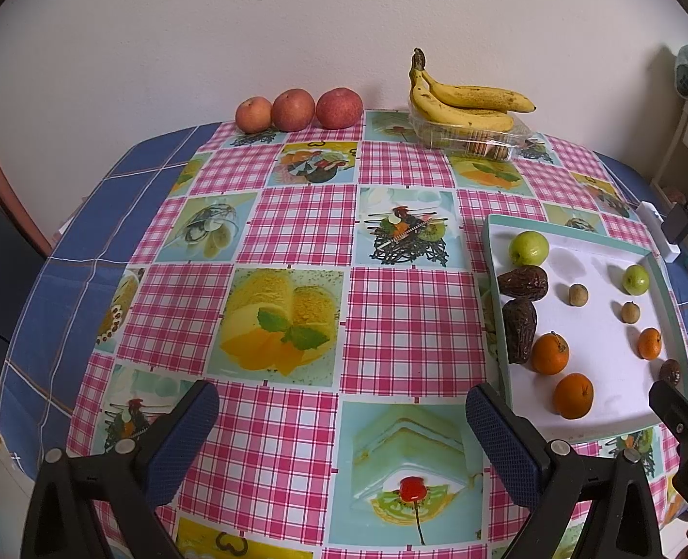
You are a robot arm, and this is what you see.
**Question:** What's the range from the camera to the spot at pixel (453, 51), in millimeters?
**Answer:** The camera is 386 millimeters from the spot at pixel (453, 51).

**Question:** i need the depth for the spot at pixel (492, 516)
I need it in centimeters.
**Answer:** The camera is 15.2 centimeters from the spot at pixel (492, 516).

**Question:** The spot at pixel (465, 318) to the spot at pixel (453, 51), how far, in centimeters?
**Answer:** I'd say 46.9 centimeters.

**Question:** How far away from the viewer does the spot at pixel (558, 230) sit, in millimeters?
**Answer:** About 282 millimeters.

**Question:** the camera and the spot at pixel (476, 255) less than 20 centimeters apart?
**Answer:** No

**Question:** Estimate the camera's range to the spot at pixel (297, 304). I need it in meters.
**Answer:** It's roughly 0.274 meters from the lens.

